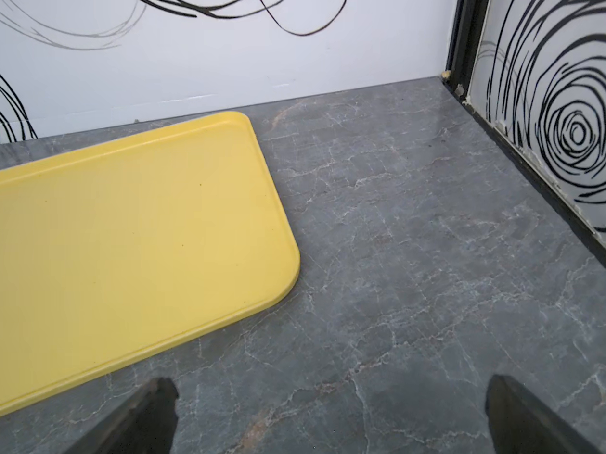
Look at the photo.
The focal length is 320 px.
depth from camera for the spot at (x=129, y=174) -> The depth is 363mm.
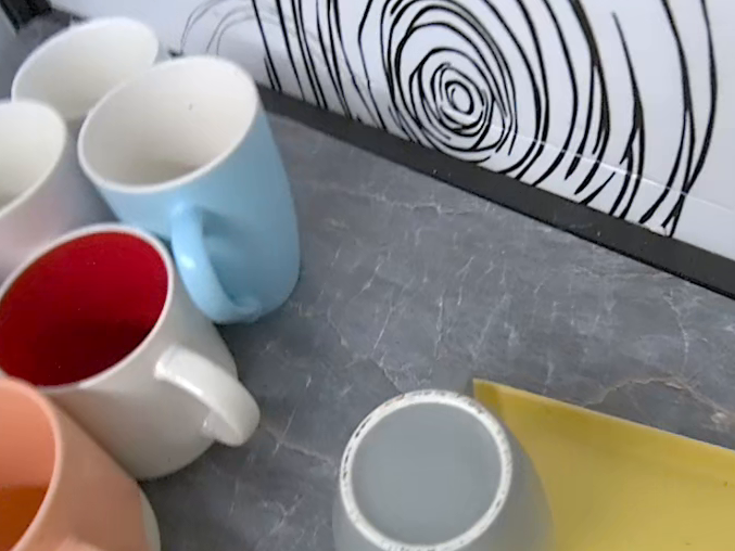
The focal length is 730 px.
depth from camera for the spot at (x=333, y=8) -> The depth is 487mm.
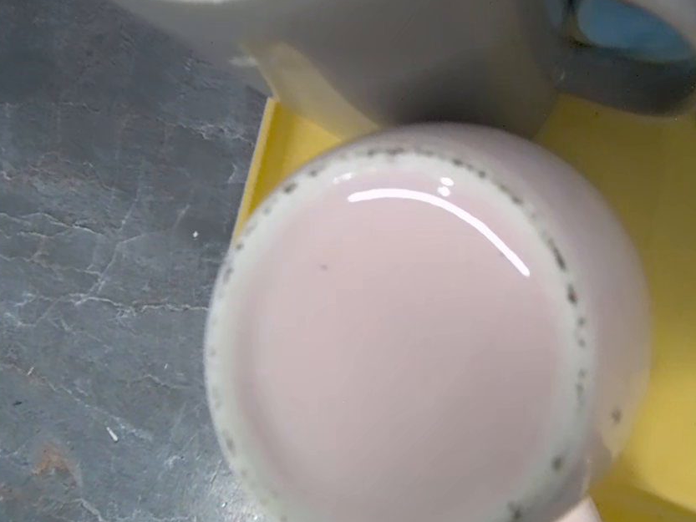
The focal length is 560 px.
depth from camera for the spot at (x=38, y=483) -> The depth is 239mm.
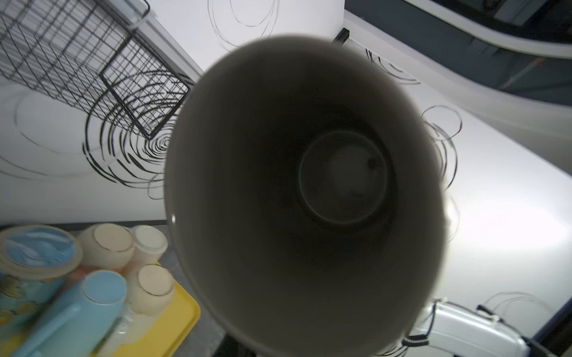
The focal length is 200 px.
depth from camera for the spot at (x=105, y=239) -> The depth is 352mm.
